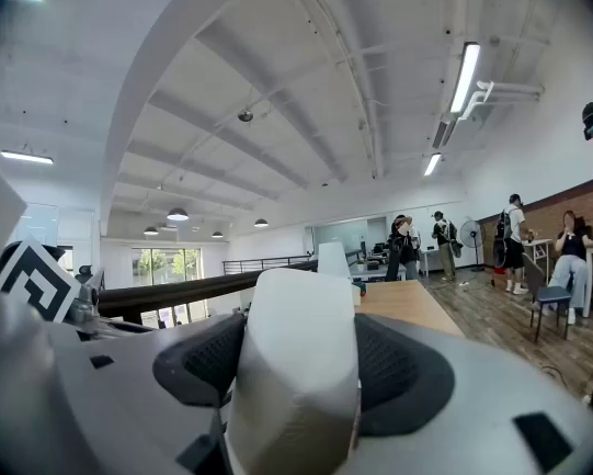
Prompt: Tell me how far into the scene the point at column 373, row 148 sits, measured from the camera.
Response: approx. 3.54 meters

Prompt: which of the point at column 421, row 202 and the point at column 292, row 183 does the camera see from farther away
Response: the point at column 292, row 183

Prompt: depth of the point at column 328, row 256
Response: approx. 0.76 meters

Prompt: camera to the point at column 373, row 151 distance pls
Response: approx. 3.67 meters

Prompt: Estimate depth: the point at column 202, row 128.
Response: approx. 2.64 meters

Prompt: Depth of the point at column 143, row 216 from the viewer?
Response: approx. 5.03 meters

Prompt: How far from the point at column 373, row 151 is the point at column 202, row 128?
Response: approx. 3.93 meters

